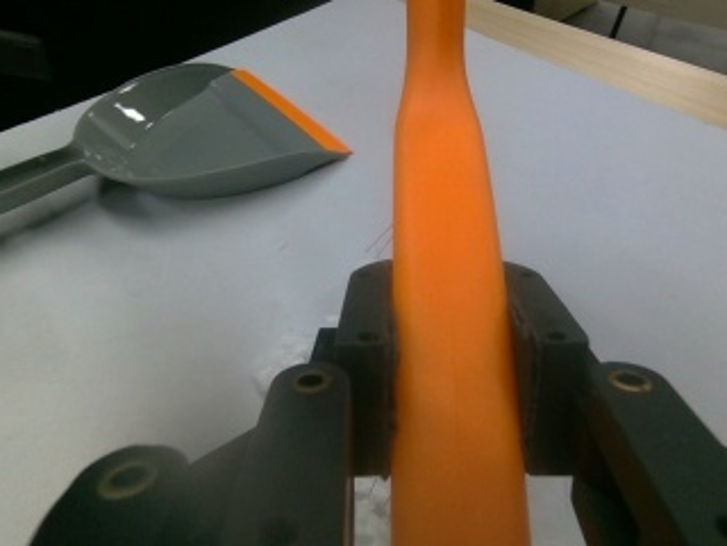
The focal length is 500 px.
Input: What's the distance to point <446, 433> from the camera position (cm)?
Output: 7.8 centimeters
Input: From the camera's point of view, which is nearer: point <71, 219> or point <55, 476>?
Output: point <55, 476>
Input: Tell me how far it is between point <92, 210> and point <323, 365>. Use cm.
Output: 32.5 centimeters
